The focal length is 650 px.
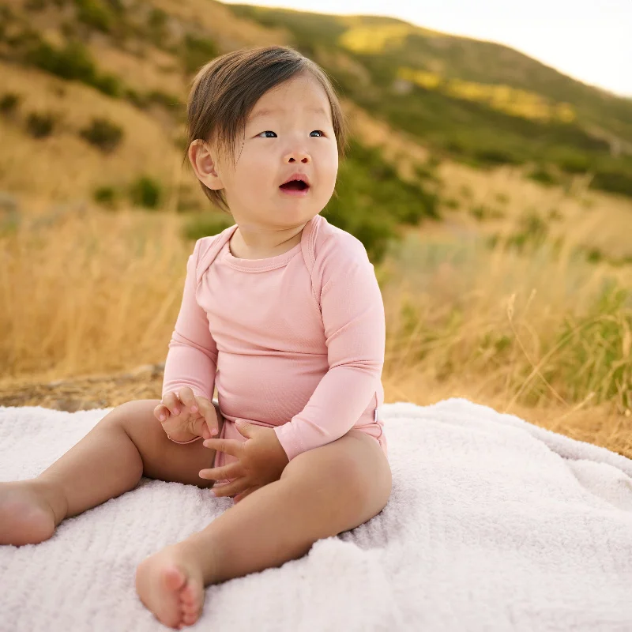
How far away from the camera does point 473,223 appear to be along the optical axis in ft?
38.2

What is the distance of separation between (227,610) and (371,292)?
70 cm

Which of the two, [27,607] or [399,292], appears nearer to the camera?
[27,607]

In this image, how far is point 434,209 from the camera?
44.2 feet

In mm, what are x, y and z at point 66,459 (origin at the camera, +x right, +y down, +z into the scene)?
(-534, 307, 1400)

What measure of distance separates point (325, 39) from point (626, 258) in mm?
17681

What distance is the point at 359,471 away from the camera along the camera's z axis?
4.20ft

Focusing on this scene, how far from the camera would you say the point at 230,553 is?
1.14 meters

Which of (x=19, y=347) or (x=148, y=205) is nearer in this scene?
(x=19, y=347)

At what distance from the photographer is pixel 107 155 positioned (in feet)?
39.3

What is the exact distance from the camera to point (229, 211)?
64.8 inches

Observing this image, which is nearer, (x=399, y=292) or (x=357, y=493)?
(x=357, y=493)

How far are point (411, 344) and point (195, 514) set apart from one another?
195cm

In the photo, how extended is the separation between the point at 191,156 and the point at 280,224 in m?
0.31

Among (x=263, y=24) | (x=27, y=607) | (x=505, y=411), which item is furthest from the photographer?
(x=263, y=24)

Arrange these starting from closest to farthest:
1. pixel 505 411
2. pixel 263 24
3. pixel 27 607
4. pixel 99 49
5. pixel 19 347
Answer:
1. pixel 27 607
2. pixel 505 411
3. pixel 19 347
4. pixel 99 49
5. pixel 263 24

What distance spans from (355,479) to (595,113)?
898 inches

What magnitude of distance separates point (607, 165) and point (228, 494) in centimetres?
1681

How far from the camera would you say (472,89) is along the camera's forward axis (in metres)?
21.9

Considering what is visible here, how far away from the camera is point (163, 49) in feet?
55.0

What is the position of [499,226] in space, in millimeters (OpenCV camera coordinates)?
(1634, -797, 5816)

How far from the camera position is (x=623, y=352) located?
2338 mm

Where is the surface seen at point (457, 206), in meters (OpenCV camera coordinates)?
(3.02, -2.33, 13.95)
